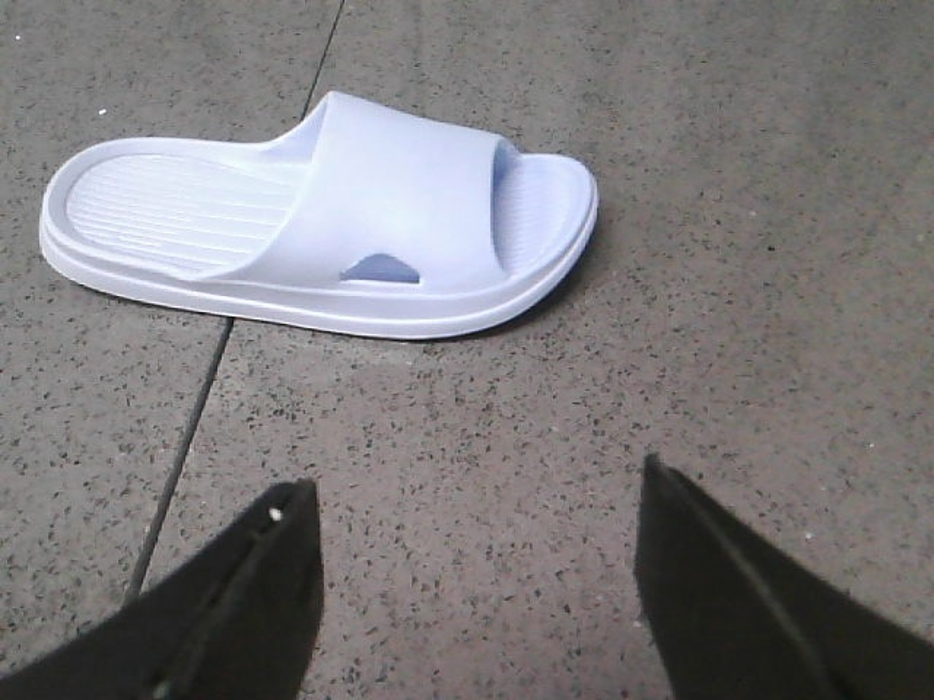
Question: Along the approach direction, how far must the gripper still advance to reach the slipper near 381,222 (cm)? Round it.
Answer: The slipper near 381,222 is 18 centimeters ahead.

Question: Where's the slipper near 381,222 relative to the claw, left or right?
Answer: For the slipper near 381,222, it's left.

